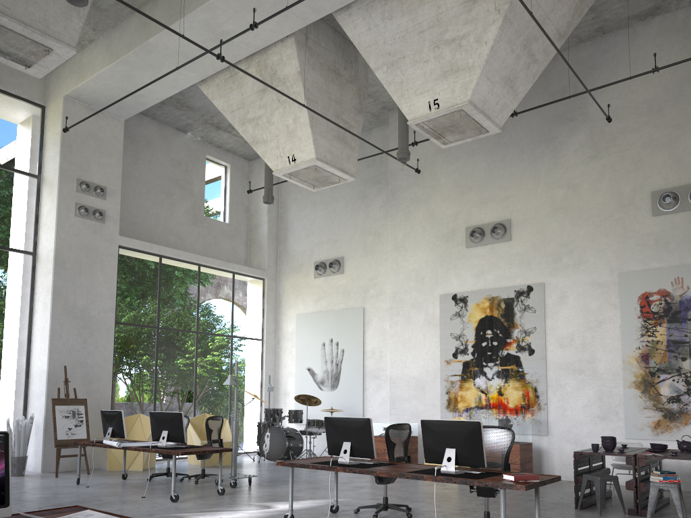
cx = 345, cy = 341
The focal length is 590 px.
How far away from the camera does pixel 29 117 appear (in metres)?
27.3

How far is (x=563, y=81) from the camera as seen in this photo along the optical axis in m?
11.9

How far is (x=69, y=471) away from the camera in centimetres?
1207

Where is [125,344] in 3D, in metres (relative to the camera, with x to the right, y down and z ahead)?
(-10.67, 0.17, 28.80)

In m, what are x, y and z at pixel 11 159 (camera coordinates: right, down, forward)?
(-16.88, -9.19, 29.92)

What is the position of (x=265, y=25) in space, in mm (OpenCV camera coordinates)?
(-1359, -5376, 10075)

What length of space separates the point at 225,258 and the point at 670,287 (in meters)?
11.1

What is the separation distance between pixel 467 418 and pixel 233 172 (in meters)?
9.86

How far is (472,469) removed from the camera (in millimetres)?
6539

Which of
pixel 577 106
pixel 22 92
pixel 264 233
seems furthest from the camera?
pixel 264 233

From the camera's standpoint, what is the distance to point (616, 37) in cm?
1135

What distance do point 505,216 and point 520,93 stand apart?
10.6 feet

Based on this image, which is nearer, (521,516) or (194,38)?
(521,516)

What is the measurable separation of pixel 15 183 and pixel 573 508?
1050 inches

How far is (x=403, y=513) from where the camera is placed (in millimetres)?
7761

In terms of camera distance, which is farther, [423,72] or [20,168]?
[20,168]

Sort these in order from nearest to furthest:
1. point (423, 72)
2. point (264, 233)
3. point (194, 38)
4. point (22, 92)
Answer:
1. point (423, 72)
2. point (194, 38)
3. point (22, 92)
4. point (264, 233)

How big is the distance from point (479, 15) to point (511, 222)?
4.67m

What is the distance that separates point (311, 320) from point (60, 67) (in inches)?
322

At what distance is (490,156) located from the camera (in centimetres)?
1279

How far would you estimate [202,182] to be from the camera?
16.2 m

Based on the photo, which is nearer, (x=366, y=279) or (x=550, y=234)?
(x=550, y=234)

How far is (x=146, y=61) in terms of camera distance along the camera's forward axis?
11.2m
